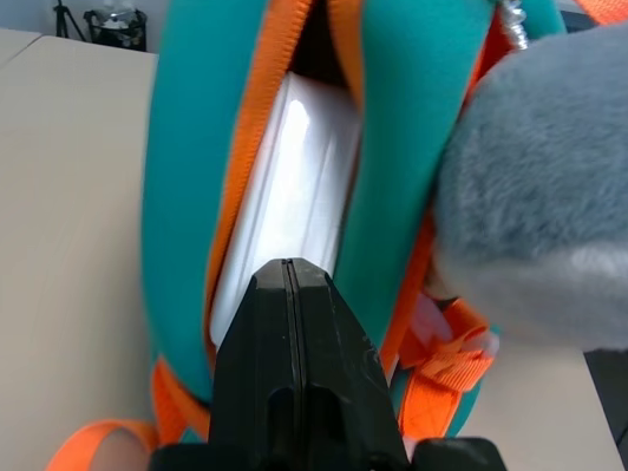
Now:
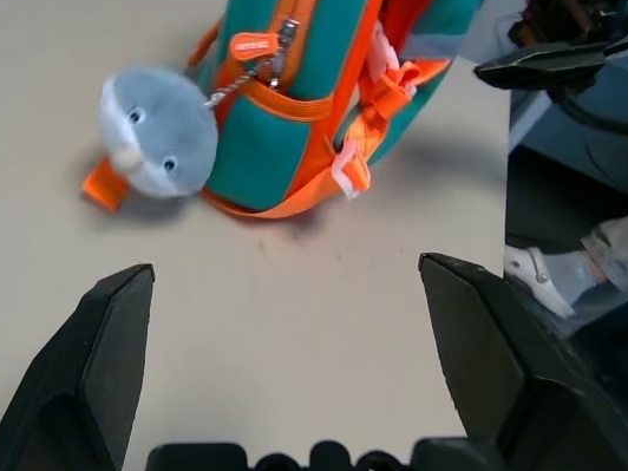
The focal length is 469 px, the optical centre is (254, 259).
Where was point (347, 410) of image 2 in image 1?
out of view
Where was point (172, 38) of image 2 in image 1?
[91, 232]
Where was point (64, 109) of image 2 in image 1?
out of view
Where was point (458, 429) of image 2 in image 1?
out of view
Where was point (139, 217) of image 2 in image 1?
out of view
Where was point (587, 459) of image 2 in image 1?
on the gripper
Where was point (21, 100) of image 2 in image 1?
out of view
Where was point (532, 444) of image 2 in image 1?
on the gripper
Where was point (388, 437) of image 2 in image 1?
out of view
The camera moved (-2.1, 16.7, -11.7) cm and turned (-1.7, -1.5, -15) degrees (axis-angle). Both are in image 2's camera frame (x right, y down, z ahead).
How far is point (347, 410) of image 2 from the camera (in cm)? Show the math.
Same point in image 1: out of view, so can't triangulate
Depth by eye ≈ 26.7 cm
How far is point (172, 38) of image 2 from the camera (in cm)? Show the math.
Same point in image 1: (91, 232)
Lens distortion: small
With the camera's turn undone = (91, 232) rotated by (1.7, 1.5, 15) degrees = (118, 179)
Disparity in y = 179 - 38 = 141 px
Pixels from centre = 179 - 259 = -80 px
Depth = (focal length × move down - pixels from centre × move ahead) / disparity = (469 × 16.7 - (-80) × (-11.7)) / 141 = (7832.3 - 936) / 141 = 6896.3 / 141 = 48.9 cm
